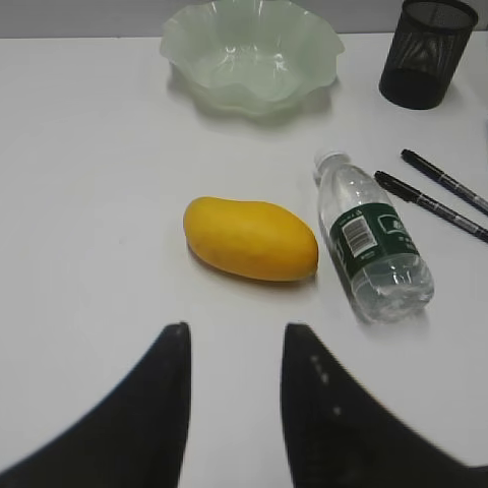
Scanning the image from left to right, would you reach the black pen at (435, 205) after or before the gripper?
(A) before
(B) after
(B) after
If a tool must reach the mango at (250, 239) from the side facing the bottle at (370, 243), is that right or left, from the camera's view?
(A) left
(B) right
(B) right
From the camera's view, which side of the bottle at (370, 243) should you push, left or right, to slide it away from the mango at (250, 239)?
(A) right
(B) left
(B) left
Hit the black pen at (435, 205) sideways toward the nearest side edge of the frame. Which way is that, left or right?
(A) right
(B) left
(A) right
